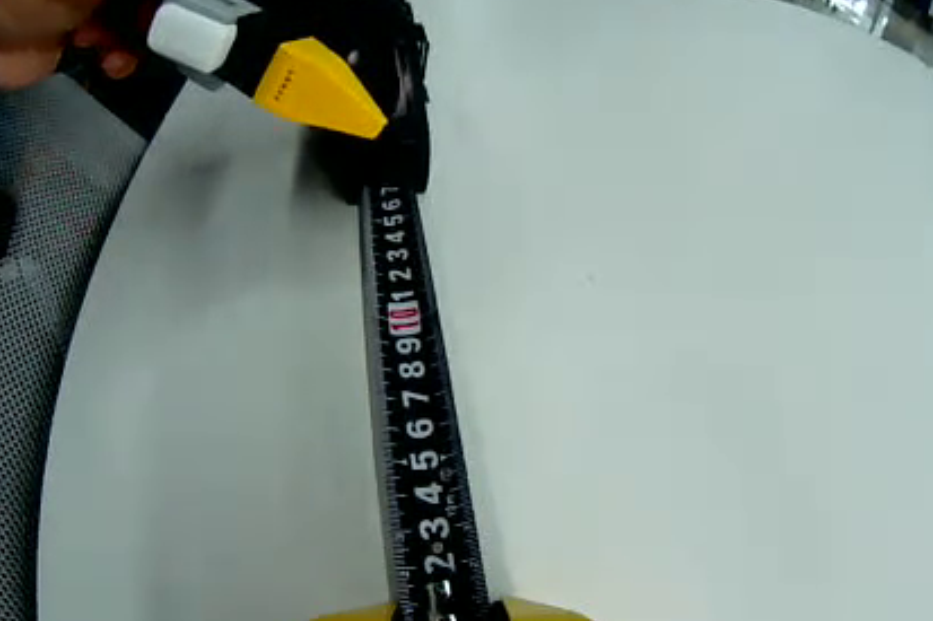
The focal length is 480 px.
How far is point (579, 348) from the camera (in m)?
0.161
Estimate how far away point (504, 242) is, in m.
0.186
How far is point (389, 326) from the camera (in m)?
0.155
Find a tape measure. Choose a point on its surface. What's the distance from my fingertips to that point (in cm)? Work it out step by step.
Where the fingertips would meet: at (450, 596), depth ≈ 12.5 cm
Tape measure: at (434, 558), depth ≈ 12.1 cm
Ahead = object depth - fingertip depth = 12.1 - 12.5 = -0.4 cm
Right of the fingertips ≈ -0.4 cm
Down from the fingertips ≈ -1.4 cm
Distance = sqrt(ahead^2 + right^2 + down^2) = sqrt((-0.4)^2 + (-0.4)^2 + (-1.4)^2) = 1.5 cm
